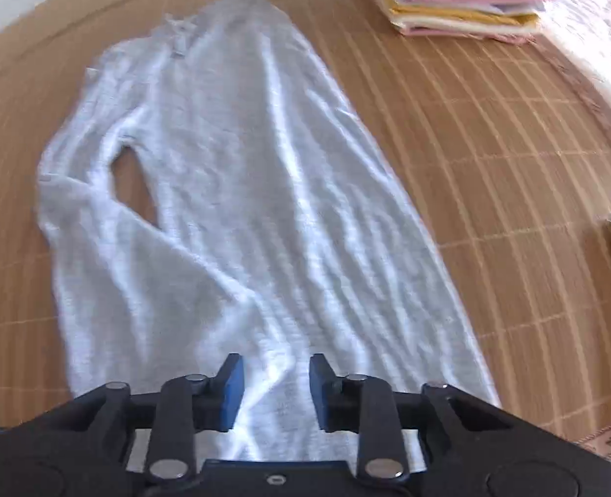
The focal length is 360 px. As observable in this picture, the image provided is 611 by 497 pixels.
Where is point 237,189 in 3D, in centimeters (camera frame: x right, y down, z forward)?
(-5.1, -4.5, 27.2)

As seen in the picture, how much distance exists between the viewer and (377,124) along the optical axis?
0.288 metres

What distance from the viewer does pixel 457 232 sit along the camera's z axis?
0.238 metres

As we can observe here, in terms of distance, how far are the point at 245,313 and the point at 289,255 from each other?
4.9 cm

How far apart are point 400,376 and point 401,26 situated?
0.349m

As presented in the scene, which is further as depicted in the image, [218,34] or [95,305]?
[218,34]

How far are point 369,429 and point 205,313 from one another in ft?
0.589

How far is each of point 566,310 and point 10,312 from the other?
1.514 ft

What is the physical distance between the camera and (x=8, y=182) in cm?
33.5

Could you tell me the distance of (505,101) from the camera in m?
0.290

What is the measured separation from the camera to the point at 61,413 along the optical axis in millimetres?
66

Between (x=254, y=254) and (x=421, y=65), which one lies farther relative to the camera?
(x=421, y=65)

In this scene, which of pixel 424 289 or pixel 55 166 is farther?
pixel 55 166

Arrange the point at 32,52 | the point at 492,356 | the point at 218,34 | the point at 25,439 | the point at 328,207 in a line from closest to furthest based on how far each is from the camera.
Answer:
1. the point at 25,439
2. the point at 492,356
3. the point at 328,207
4. the point at 218,34
5. the point at 32,52

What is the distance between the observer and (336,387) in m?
0.101

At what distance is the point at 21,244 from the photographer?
28.6 centimetres

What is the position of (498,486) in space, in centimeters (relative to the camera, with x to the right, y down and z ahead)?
(3.6, 4.0, 4.7)

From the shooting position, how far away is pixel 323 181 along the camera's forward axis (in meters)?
0.266

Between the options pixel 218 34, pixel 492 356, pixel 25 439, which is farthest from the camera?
pixel 218 34

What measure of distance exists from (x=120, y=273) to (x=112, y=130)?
0.171 meters

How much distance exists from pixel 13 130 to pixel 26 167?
13.6 cm

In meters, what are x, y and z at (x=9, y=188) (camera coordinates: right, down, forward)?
(-0.357, -0.084, 0.330)

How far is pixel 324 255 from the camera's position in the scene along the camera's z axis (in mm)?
242
